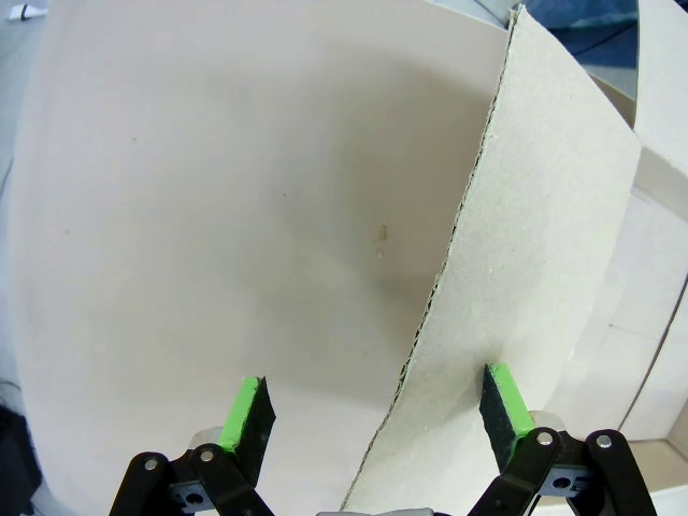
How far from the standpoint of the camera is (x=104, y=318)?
27.5cm

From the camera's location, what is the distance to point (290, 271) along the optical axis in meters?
0.271

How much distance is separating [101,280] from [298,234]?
0.164 meters

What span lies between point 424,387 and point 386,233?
15.5cm

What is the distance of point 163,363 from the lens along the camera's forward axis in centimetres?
28.6

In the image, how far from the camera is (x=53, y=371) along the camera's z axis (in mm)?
286

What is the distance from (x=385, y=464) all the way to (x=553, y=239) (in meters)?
0.105

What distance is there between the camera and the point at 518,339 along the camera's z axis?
0.140 metres

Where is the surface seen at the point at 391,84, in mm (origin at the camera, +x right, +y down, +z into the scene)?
(32, -121, 243)

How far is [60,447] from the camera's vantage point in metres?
0.309

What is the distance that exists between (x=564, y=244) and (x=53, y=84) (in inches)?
14.19

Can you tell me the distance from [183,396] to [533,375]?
10.48 inches

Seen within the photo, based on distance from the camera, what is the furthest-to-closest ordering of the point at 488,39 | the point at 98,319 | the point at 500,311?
the point at 98,319, the point at 488,39, the point at 500,311

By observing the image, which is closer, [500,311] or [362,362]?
[500,311]

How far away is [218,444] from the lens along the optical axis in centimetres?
10.0

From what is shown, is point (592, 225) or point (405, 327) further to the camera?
point (405, 327)

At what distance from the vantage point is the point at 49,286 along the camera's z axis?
10.50 inches

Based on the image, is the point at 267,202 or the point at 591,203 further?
the point at 267,202

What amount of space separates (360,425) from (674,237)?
0.345 meters

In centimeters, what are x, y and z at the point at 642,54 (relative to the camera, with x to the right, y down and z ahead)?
(17.8, -12.5, 15.8)

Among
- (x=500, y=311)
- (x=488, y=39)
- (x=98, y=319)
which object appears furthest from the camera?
(x=98, y=319)

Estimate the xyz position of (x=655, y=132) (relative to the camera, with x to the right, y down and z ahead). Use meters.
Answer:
(0.179, -0.075, 0.163)

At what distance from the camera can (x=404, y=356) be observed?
0.953 feet
